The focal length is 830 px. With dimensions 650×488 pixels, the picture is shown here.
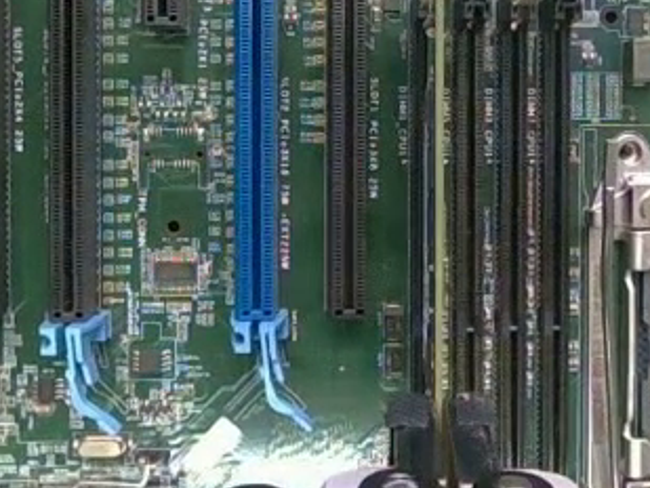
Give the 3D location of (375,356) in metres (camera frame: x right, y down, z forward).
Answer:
(0.012, 0.026, 0.197)

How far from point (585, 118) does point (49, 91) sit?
0.404ft

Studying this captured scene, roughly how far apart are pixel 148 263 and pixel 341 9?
0.239 feet

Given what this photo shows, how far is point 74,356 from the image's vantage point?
18.4cm

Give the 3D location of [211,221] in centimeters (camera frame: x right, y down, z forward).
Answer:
(-2.6, -0.5, 19.3)

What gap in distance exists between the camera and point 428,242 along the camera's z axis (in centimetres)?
19.1

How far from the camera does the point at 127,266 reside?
0.639ft

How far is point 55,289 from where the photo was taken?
0.623ft

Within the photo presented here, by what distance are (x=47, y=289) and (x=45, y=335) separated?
15mm

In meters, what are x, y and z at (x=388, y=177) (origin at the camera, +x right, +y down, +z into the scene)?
(0.015, -0.016, 0.191)

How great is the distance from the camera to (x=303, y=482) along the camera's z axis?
20.0 cm

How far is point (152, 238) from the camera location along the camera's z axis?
194 millimetres

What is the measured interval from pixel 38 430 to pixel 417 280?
93 mm

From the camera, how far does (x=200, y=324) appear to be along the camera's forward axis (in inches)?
7.72

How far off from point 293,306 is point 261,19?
0.066 meters

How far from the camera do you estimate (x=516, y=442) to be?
0.196 m

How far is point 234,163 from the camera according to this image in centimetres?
18.9
